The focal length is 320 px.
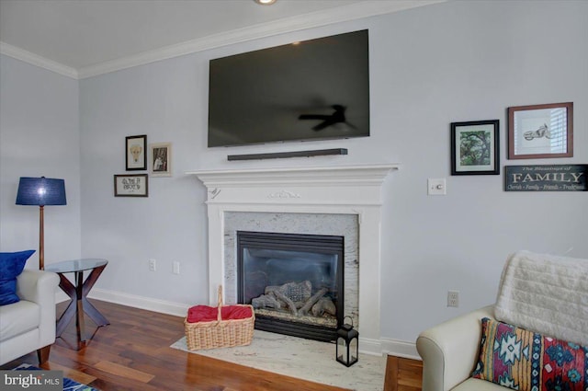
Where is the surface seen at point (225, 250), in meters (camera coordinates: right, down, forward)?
(-0.61, 0.49, 2.85)

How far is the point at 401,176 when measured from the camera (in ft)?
7.57

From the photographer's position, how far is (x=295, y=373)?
82.3 inches

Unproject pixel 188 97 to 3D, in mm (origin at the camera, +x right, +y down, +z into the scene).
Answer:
(-985, -912, 3008)

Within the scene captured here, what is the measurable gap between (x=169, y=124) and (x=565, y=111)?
3074 millimetres

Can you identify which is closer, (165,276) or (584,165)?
(584,165)

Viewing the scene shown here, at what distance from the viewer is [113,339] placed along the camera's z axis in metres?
2.60

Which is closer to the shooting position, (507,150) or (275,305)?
(507,150)

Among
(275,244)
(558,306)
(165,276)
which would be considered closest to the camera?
(558,306)

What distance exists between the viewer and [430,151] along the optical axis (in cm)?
223

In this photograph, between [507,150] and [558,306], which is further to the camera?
[507,150]

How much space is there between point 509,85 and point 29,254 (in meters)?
3.48

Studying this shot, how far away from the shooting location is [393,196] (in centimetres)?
233

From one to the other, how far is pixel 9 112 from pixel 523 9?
14.1 feet

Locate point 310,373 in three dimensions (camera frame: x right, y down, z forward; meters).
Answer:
(0.11, 1.16, 2.09)

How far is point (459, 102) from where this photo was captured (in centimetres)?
216

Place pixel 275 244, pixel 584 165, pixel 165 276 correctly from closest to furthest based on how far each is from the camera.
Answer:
pixel 584 165 < pixel 275 244 < pixel 165 276

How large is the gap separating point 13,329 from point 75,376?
48 cm

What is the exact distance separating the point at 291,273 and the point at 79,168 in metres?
2.76

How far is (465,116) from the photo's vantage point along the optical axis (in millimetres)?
2152

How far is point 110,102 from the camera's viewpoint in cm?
343

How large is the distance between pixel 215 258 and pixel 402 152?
5.93 ft

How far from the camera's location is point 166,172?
10.2ft
